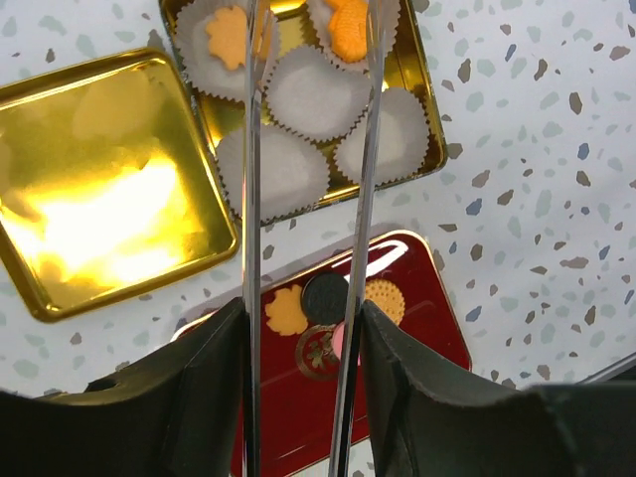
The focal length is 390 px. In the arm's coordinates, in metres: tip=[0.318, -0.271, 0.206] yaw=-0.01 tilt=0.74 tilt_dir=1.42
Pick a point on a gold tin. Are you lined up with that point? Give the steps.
Gold tin: pixel (434, 151)
Where the gripper would land, going straight down: (285, 246)
Offset right in the picture ≈ 0.117 m
Offset up in the picture ≈ 0.078 m
Picture right, in the arm's axes = (cos(yaw), sin(yaw)) = (cos(-0.01), sin(-0.01)) = (1.000, -0.010)
Picture up, in the arm's axes = (-sin(yaw), cos(yaw)) = (0.010, 1.000)
Move = offset right · picture right + offset up · picture up = 0.117 · (1.000, -0.010) + 0.078 · (0.010, 1.000) = (0.118, 0.077) m
Target = tip + move = (0.318, -0.271) + (0.118, 0.077) = (0.436, -0.194) m
Distance to move = √(0.118² + 0.077²) = 0.141 m
Lined up (within 0.02 m)? 0.141 ≥ 0.02, so no
